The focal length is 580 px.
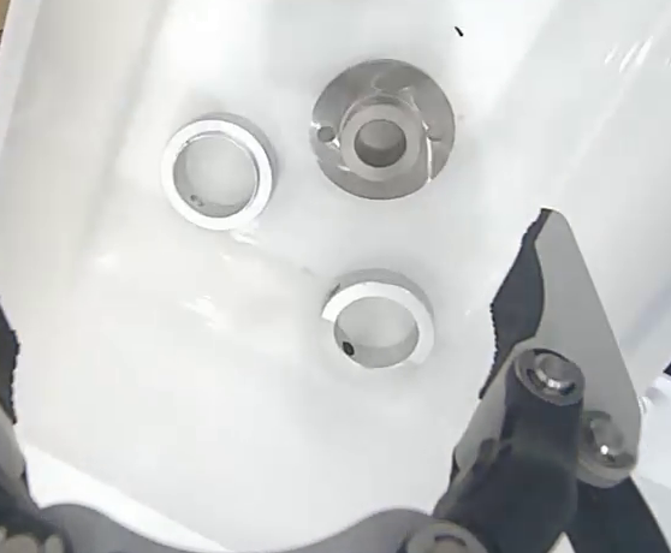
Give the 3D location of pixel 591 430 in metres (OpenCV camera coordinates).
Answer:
(0.037, 0.022, 0.094)

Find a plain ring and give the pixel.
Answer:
(214, 171)

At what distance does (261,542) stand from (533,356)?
298 mm

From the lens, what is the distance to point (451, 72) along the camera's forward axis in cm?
22.4

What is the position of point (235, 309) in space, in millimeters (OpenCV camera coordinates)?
(-48, 16, 280)

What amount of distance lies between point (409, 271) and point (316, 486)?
5.33 inches

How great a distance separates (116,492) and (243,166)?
22.1 cm

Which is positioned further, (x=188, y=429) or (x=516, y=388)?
(x=188, y=429)

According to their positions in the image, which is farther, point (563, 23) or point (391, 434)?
point (391, 434)

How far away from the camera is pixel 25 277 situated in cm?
28.2

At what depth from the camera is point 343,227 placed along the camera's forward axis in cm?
25.6

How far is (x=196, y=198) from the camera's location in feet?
0.820

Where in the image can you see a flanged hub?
(379, 130)

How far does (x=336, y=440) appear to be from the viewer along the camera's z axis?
0.309m

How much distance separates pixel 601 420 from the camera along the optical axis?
0.096 metres

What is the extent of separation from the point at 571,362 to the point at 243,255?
18.8cm

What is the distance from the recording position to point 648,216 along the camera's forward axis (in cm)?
24.5

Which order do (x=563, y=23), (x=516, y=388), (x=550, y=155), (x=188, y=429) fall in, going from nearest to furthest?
(x=516, y=388), (x=563, y=23), (x=550, y=155), (x=188, y=429)

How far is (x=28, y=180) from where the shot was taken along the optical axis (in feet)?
0.843
